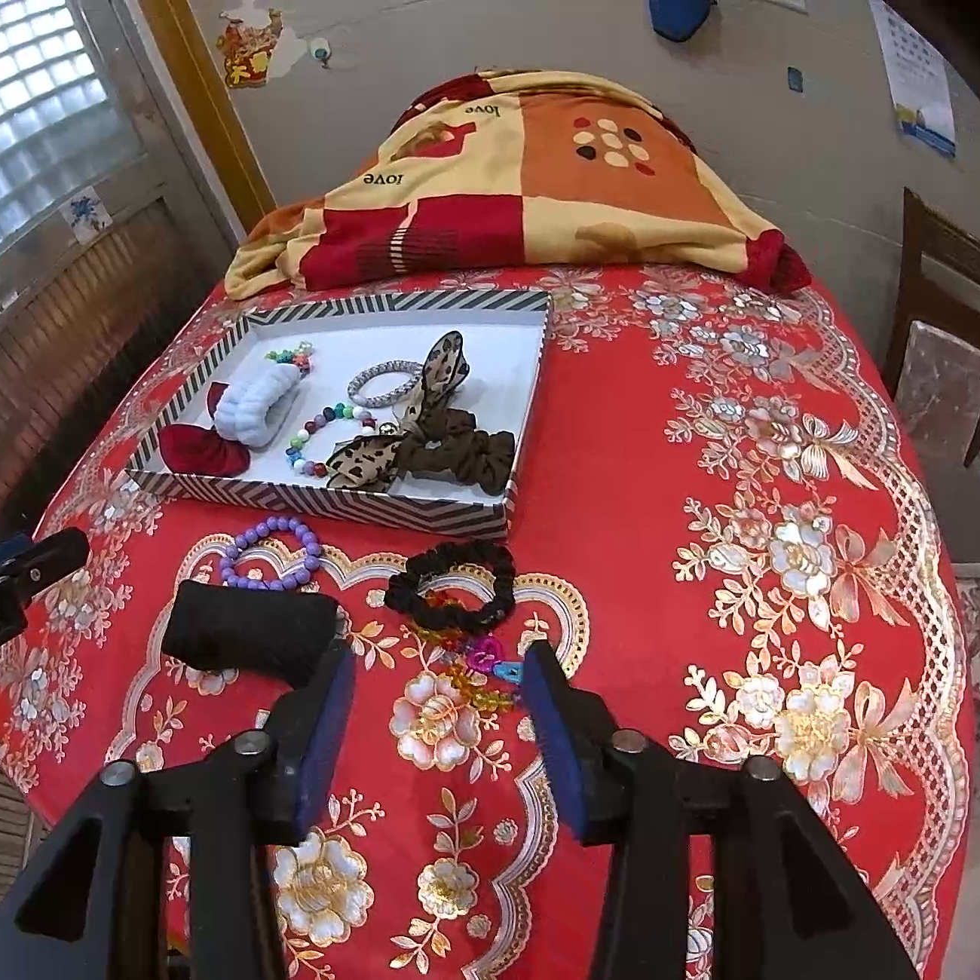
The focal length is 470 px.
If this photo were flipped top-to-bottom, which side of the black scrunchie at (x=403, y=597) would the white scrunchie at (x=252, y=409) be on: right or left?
left
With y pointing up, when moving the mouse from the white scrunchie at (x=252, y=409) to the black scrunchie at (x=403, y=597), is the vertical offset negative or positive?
negative
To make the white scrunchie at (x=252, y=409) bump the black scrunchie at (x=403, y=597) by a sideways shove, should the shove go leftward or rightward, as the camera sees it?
rightward
